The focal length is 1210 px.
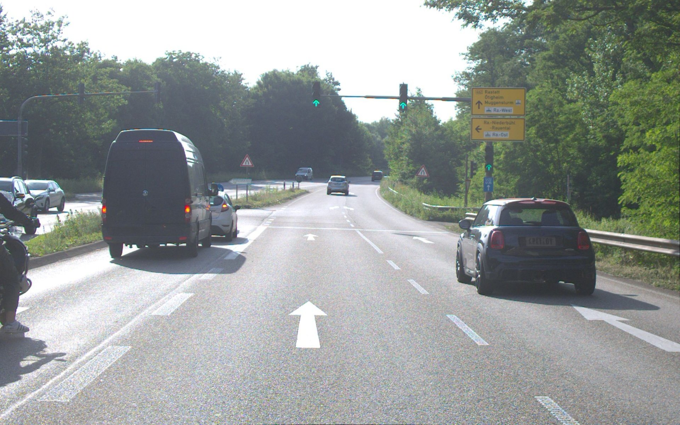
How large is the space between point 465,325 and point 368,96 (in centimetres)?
3820

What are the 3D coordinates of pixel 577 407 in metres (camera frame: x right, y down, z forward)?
(1.73, 1.42, 8.72)

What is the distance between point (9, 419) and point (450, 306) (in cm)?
900

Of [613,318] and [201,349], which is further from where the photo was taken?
[613,318]

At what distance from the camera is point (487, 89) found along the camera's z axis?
51429 mm

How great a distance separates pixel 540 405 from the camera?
8768 mm

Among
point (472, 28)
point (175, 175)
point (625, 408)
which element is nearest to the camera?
point (625, 408)

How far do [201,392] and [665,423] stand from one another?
3.45 metres

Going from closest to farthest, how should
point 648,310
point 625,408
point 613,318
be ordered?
point 625,408
point 613,318
point 648,310

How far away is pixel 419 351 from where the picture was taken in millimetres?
11789

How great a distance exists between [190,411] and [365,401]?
1.29m

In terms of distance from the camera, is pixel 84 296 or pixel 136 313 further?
pixel 84 296

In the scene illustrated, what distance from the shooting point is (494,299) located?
17.5 metres

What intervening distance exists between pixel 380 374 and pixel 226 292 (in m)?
8.12

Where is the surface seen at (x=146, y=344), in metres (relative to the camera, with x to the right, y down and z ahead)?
(-1.90, 1.34, 12.01)

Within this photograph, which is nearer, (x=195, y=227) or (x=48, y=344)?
(x=48, y=344)

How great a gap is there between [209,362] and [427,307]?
5.76 metres

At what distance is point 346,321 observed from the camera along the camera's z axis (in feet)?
47.4

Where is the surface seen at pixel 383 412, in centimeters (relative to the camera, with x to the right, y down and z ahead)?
(32, 143, 856)

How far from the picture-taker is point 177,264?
976 inches

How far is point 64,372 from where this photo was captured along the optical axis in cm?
1020

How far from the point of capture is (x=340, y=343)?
40.6 ft

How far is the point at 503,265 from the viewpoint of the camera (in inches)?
662
